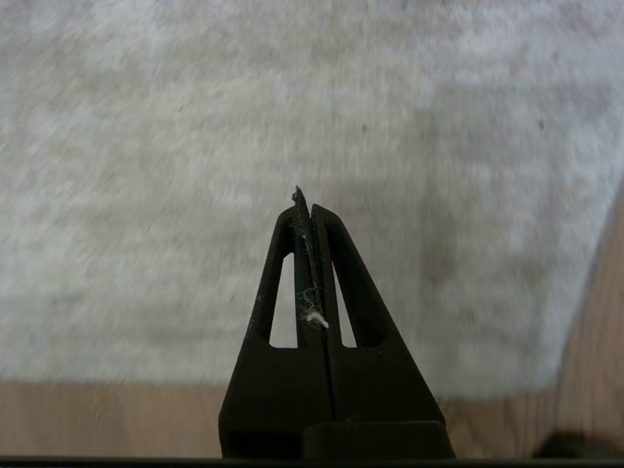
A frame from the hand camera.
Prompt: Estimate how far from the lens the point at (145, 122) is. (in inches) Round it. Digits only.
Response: 13

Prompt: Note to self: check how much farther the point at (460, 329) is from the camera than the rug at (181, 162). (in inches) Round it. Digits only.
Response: 4

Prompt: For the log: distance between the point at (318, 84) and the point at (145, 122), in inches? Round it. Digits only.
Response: 6

